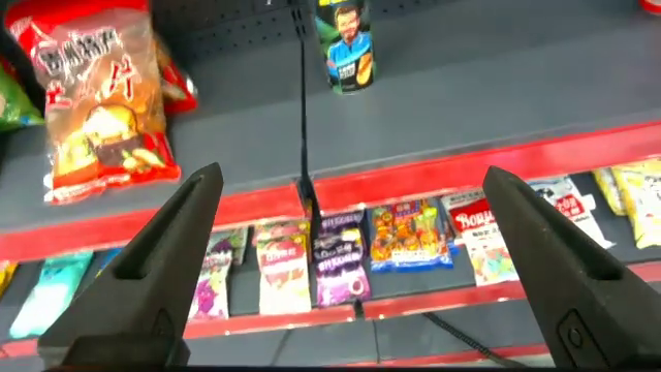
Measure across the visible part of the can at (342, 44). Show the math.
Real span ≈ 5.8 cm
Endpoints: (321, 47), (372, 42)
Span in pixels = √((372 − 321)² + (47 − 42)²) = 51 px
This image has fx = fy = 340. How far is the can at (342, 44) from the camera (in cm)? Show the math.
Distance = focal length × real span / span in pixels = 340 × 5.8 / 51 = 38.7 cm
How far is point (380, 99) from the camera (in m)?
0.41
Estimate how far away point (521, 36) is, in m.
0.43
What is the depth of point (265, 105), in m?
0.45
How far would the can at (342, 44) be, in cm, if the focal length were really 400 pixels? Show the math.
Distance = focal length × real span / span in pixels = 400 × 5.8 / 51 = 45.5 cm
